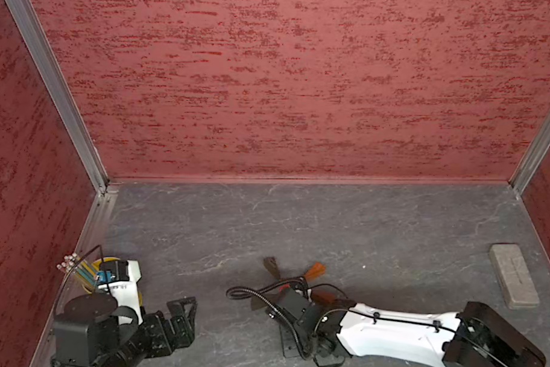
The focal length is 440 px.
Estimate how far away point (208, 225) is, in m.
1.142
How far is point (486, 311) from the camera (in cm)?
52.3
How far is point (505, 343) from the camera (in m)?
0.508
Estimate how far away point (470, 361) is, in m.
0.484
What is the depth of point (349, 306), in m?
0.661
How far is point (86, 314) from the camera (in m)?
0.487
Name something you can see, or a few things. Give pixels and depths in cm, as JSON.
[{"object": "grey rectangular eraser block", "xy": [508, 258], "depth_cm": 103.7}]
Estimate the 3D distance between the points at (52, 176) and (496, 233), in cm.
110.5
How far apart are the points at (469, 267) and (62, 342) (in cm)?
90.0
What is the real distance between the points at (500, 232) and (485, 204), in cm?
9.8
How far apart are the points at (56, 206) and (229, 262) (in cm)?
43.6
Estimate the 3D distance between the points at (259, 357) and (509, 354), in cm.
52.8
